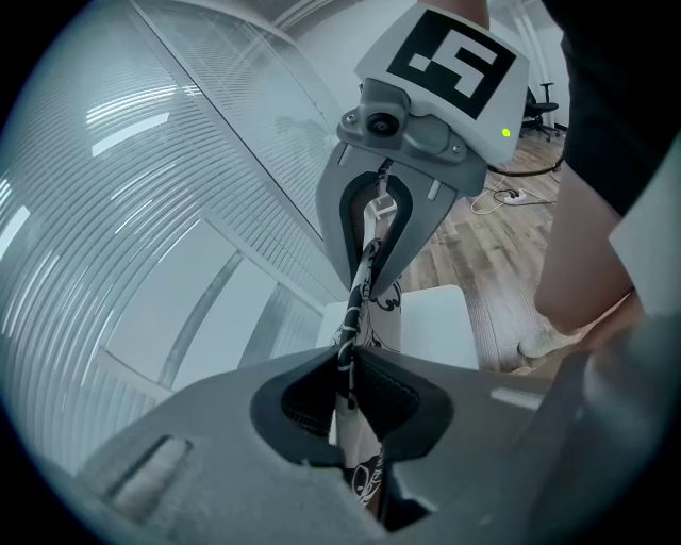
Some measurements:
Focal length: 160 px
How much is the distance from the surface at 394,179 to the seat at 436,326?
around 32.2 centimeters
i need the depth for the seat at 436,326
around 30.7 centimeters
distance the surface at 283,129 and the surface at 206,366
around 97.9 centimeters
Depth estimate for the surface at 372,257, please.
around 13.2 centimeters
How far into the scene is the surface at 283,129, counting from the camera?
around 63.1 centimeters
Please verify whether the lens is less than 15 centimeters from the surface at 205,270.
no
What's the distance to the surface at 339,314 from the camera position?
around 45.0 centimeters
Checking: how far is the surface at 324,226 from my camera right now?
around 13.1 centimeters
